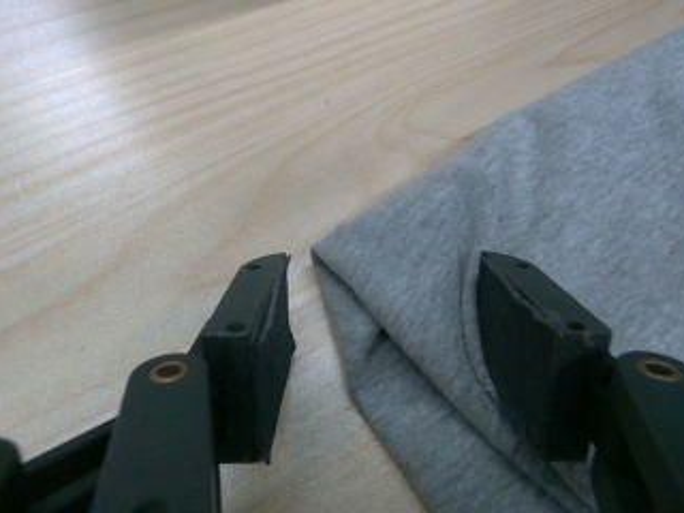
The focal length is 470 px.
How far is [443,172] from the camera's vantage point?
5.02 inches

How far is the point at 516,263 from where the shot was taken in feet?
0.309

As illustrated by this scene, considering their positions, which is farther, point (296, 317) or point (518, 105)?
point (518, 105)

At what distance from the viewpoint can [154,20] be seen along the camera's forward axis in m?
0.174

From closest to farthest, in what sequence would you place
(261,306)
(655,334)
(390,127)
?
(261,306)
(655,334)
(390,127)

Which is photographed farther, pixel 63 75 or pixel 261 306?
pixel 63 75

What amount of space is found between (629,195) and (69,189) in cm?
16.0

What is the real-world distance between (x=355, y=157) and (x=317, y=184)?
17 mm

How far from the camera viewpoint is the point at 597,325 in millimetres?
71

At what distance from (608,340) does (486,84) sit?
5.02 inches

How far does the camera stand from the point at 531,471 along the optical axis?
0.266 feet

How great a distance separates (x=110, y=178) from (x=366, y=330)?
0.091 metres

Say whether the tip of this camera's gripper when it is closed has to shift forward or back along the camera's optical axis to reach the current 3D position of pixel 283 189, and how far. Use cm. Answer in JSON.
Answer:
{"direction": "forward", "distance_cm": 2.5}

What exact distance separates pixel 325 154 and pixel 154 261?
60mm

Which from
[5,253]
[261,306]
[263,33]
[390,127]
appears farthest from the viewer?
[263,33]

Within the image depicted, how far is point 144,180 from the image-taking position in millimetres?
136

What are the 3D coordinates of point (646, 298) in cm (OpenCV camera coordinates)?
(7.0, 1.0, 10.5)

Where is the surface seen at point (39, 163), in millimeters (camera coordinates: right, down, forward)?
(-88, -27, 136)

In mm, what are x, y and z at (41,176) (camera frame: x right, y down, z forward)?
(-87, -23, 134)

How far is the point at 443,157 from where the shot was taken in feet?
0.492

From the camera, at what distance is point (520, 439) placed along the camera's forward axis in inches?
3.28

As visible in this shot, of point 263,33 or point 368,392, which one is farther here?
point 263,33

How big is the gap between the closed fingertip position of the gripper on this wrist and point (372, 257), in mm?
12

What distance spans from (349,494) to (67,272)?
0.088m

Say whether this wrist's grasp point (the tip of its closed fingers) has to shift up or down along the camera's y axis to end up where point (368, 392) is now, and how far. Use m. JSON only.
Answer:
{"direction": "down", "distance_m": 0.022}

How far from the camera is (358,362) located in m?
0.098

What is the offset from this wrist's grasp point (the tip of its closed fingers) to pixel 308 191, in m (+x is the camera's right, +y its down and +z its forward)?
(-0.020, -0.027, 0.025)
